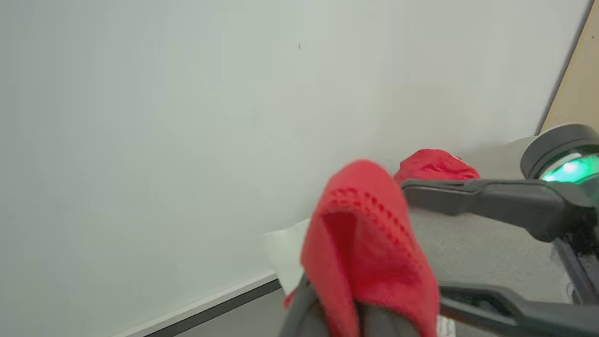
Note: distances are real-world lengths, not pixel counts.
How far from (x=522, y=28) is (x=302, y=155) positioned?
91.5 cm

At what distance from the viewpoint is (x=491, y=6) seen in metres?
0.91

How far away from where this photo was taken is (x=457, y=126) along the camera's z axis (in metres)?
1.05

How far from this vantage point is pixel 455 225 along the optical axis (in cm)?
58.9

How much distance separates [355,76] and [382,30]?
4.55 inches

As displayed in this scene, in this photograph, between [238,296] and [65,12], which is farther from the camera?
[238,296]

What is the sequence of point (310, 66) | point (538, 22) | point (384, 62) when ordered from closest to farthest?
1. point (310, 66)
2. point (384, 62)
3. point (538, 22)

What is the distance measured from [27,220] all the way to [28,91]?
185mm

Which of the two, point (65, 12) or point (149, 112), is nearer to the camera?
point (65, 12)

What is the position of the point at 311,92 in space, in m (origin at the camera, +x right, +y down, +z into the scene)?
(0.027, -0.157, 0.694)

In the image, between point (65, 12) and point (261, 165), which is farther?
point (261, 165)

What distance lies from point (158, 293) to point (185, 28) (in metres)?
0.49

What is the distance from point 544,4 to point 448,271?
44.07 inches

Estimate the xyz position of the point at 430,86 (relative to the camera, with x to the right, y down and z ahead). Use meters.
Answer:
(0.366, -0.230, 0.896)

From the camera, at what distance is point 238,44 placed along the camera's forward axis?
58.0 centimetres

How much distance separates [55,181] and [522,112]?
5.047 ft

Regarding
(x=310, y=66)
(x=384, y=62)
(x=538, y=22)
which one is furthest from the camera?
(x=538, y=22)

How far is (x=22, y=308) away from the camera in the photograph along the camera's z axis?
52.5 cm

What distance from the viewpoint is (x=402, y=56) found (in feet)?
2.62

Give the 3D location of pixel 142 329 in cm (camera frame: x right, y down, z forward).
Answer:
(-32.2, 33.0, 66.0)

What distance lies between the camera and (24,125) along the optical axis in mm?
461

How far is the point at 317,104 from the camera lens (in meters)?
0.71

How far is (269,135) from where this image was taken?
0.67 m
